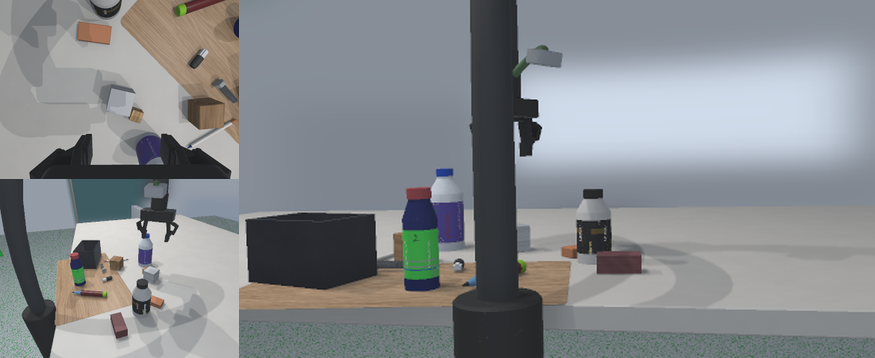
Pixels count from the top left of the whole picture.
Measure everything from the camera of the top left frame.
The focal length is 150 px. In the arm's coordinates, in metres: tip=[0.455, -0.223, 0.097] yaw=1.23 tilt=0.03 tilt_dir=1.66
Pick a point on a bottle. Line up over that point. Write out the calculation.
Bottle: pixel (148, 148)
Going straight down, the gripper lands at: (120, 108)
Error right in the image ≈ 0.050 m
Error up in the image ≈ -0.072 m
Image right, in the arm's axes = (cos(yaw), sin(yaw)) = (cos(1.23), sin(1.23)) = (0.334, 0.942)
Image up, in the arm's axes = (-sin(yaw), cos(yaw)) = (-0.942, 0.334)
Move = error right · image right + error up · image up = 0.050 · (0.334, 0.942) + (-0.072) · (-0.942, 0.334) = (0.085, 0.023) m
Target = tip + move = (0.455, -0.223) + (0.085, 0.023) = (0.540, -0.200) m
Length of the move = √(0.085² + 0.023²) = 0.088 m
Lined up already (within 0.02 m)? 0.088 ≥ 0.02, so no
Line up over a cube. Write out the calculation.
Cube: pixel (136, 115)
Going straight down, the gripper lands at: (120, 108)
Error right in the image ≈ 0.032 m
Error up in the image ≈ -0.022 m
Image right, in the arm's axes = (cos(yaw), sin(yaw)) = (cos(1.23), sin(1.23)) = (0.334, 0.942)
Image up, in the arm's axes = (-sin(yaw), cos(yaw)) = (-0.942, 0.334)
Move = error right · image right + error up · image up = 0.032 · (0.334, 0.942) + (-0.022) · (-0.942, 0.334) = (0.031, 0.023) m
Target = tip + move = (0.455, -0.223) + (0.031, 0.023) = (0.486, -0.200) m
Length of the move = √(0.031² + 0.023²) = 0.039 m
Lined up already (within 0.02 m)? 0.039 ≥ 0.02, so no
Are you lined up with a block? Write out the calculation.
Block: pixel (120, 100)
Going straight down, the gripper lands at: (120, 108)
Error right in the image ≈ 0.000 m
Error up in the image ≈ 0.014 m
Image right, in the arm's axes = (cos(yaw), sin(yaw)) = (cos(1.23), sin(1.23)) = (0.334, 0.942)
Image up, in the arm's axes = (-sin(yaw), cos(yaw)) = (-0.942, 0.334)
Move = error right · image right + error up · image up = 0.000 · (0.334, 0.942) + 0.014 · (-0.942, 0.334) = (-0.013, 0.005) m
Target = tip + move = (0.455, -0.223) + (-0.013, 0.005) = (0.442, -0.218) m
Length of the move = √((-0.013)² + 0.005²) = 0.014 m
Lined up (within 0.02 m)? 0.014 < 0.02, so yes
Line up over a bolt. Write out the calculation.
Bolt: pixel (225, 90)
Going straight down, the gripper lands at: (120, 108)
Error right in the image ≈ 0.210 m
Error up in the image ≈ 0.025 m
Image right, in the arm's axes = (cos(yaw), sin(yaw)) = (cos(1.23), sin(1.23)) = (0.334, 0.942)
Image up, in the arm's axes = (-sin(yaw), cos(yaw)) = (-0.942, 0.334)
Move = error right · image right + error up · image up = 0.210 · (0.334, 0.942) + 0.025 · (-0.942, 0.334) = (0.047, 0.206) m
Target = tip + move = (0.455, -0.223) + (0.047, 0.206) = (0.502, -0.017) m
Length of the move = √(0.047² + 0.206²) = 0.211 m
Lined up already (within 0.02 m)? 0.211 ≥ 0.02, so no
